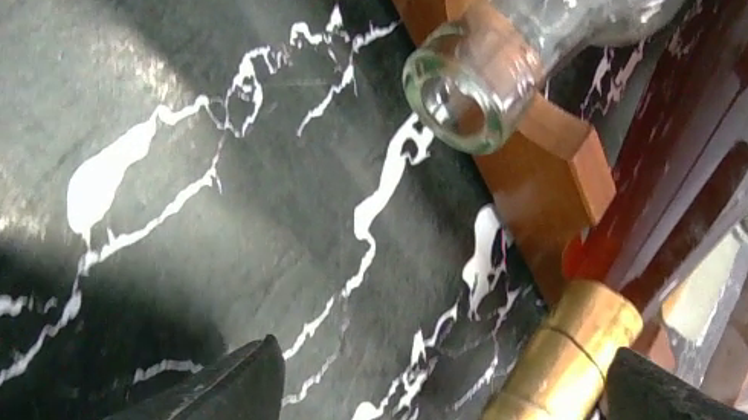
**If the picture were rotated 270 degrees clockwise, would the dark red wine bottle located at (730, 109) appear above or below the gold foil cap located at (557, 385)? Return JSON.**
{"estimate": "above"}

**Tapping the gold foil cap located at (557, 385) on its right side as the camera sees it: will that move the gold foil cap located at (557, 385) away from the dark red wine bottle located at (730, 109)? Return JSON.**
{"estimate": "yes"}

